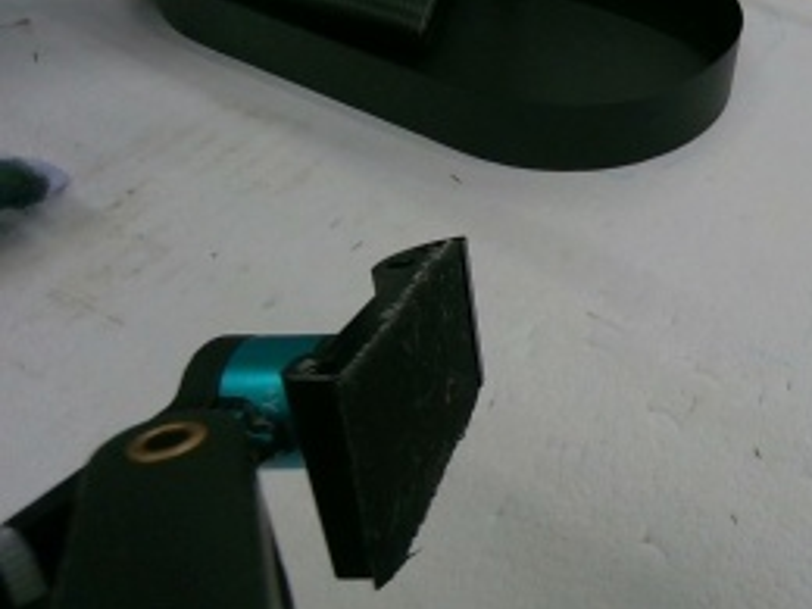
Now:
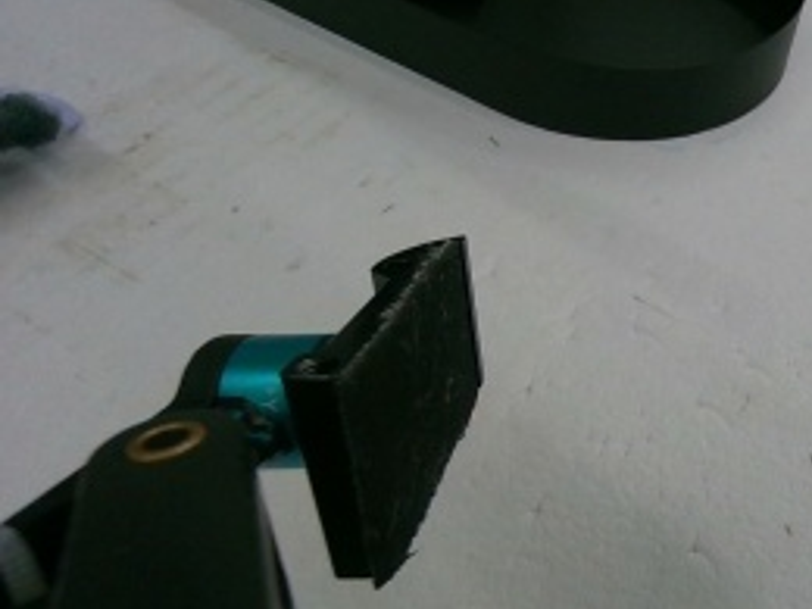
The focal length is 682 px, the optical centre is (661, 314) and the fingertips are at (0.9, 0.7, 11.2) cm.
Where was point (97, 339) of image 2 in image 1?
[86, 380]
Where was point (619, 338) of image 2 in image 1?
[575, 352]
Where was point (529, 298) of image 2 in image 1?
[490, 320]
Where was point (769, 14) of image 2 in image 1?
[713, 45]
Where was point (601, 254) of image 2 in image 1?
[557, 276]
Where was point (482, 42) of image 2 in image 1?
[441, 88]
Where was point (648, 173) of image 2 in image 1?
[600, 199]
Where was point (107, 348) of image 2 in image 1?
[96, 387]
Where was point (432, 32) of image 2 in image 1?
[393, 82]
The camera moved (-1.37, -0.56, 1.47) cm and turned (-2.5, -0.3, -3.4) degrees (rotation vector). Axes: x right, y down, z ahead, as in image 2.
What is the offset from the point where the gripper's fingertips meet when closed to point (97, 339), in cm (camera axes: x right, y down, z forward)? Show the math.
Same point in image 1: (86, 380)
Lens distortion: small
Corrected for the turn = (86, 380) rotated by (2.5, 0.3, 3.4) degrees = (91, 316)
Parallax in y = 316 - 339 = -23 px
Pixels from centre = 316 - 314 = 2 px
Depth = (focal length · move down - pixels from centre · move ahead) / parallax = (682 · (-0.56) - 2 · 1.47) / (-23) = (-381.92 - 2.94) / (-23) = -384.86 / (-23) = 16.7 cm
Right of the camera ≈ -14.0 cm
Down from the camera ≈ 0.6 cm
From the fingertips = (right, down, depth) - fingertips = (-14.0, 0.6, 16.7) - (0.9, 0.7, 11.2) = (-14.9, -0.1, 5.5) cm
Between the fingers? no
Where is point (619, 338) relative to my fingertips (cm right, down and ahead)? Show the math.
Same point in image 1: (575, 352)
Lens distortion: small
Corrected for the turn = (575, 352) rotated by (2.5, 0.3, 3.4) degrees = (578, 317)
Parallax in x = 578 - 619 = -41 px
Pixels from centre = 578 - 661 = -83 px
Depth = (focal length · move right - pixels from centre · move ahead) / parallax = (682 · (-1.37) - (-83) · 1.47) / (-41) = (-934.34 - (-122.01)) / (-41) = -812.33 / (-41) = 19.8 cm
Right of the camera = (x - centre x) · depth / focal length = (619 - 661) · 19.8 / 682 = -1.2 cm
Down from the camera = (y - centre y) · depth / focal length = (338 - 314) · 19.8 / 682 = 0.7 cm
From the fingertips = (right, down, depth) - fingertips = (-1.2, 0.7, 19.8) - (0.9, 0.7, 11.2) = (-2.1, 0.0, 8.6) cm
Between the fingers? no
